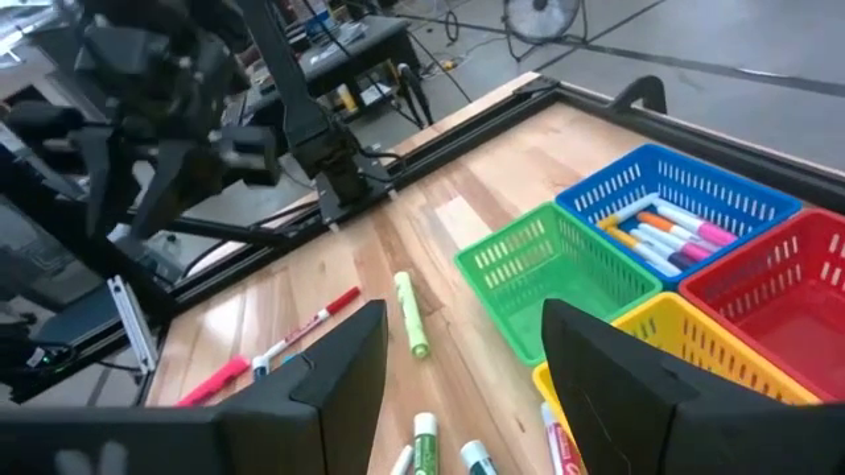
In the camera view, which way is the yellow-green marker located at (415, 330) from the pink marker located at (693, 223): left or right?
Left.
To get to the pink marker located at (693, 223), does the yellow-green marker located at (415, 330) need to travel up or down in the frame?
Up.
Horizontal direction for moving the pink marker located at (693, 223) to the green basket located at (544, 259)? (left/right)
Left.
